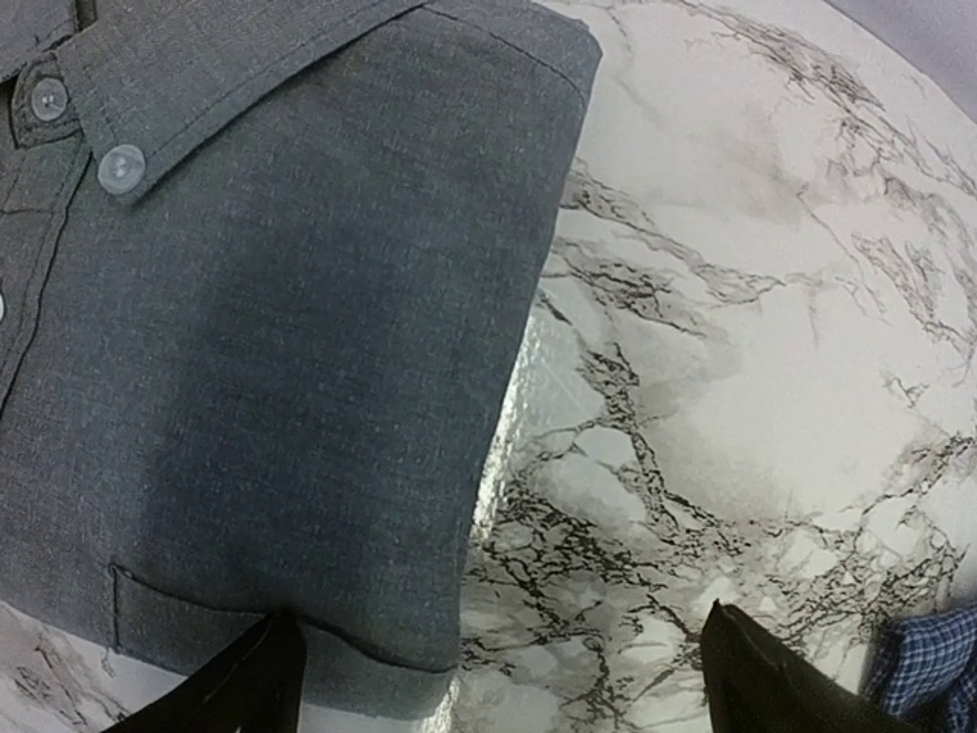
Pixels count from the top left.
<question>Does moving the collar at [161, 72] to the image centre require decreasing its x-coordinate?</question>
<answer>No.</answer>
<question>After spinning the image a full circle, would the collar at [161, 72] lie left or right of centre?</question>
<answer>Left.</answer>
